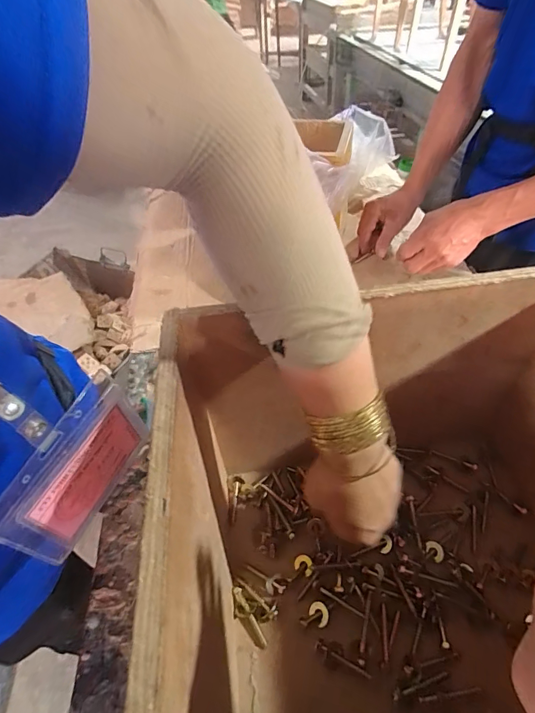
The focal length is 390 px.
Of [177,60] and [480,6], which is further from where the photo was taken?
[480,6]

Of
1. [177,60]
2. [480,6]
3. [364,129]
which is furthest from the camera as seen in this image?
[364,129]

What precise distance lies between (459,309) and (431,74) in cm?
270.0

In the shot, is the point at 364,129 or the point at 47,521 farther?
the point at 364,129

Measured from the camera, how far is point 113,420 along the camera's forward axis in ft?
0.85

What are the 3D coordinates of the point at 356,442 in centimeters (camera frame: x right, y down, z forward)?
(5.9, 5.6, 24.6)

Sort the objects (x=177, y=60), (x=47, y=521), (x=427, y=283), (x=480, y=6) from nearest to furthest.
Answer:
1. (x=177, y=60)
2. (x=47, y=521)
3. (x=427, y=283)
4. (x=480, y=6)

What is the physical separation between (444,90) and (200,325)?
2.656 ft

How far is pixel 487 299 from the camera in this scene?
288mm

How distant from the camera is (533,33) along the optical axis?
1.965 ft

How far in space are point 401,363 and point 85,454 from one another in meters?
0.25

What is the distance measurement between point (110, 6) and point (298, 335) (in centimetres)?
14.7

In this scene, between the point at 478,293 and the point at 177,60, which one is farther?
the point at 478,293

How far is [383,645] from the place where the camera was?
0.989 ft

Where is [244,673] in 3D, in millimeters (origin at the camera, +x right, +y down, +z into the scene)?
(-16, 260, 306)

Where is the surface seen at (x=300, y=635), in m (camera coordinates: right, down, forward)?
(0.030, 0.237, 0.317)

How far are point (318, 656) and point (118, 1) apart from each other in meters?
0.41

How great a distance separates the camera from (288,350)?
22.5 centimetres

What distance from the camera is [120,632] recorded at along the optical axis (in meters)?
0.35

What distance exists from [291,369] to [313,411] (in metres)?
0.04

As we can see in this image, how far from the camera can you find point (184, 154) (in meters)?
0.18

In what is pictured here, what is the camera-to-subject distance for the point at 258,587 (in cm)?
34.7

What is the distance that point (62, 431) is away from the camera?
224 millimetres
